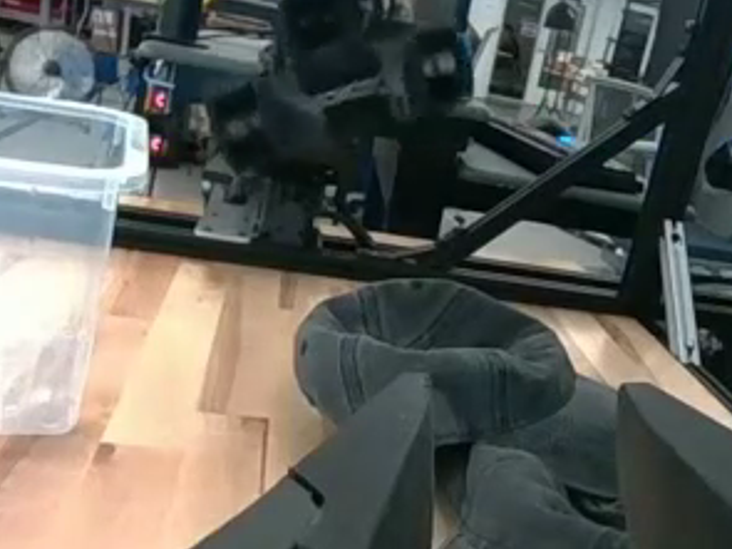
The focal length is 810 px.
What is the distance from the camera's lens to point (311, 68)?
0.577 m

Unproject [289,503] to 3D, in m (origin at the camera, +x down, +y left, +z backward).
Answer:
(0.020, 0.006, -0.070)

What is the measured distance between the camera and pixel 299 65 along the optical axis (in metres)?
0.577

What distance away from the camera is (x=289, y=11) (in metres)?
0.566

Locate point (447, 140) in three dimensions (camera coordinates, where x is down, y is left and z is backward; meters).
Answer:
(-0.210, -0.131, -1.257)

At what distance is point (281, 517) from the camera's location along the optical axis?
0.069 metres

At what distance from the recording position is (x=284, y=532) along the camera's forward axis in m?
0.067

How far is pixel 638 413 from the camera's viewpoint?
3.66 inches

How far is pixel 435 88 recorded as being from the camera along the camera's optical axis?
57.5cm

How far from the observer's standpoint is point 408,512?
77mm

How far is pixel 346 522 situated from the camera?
2.63 inches

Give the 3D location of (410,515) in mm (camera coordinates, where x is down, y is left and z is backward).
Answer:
(24, -5, -79)
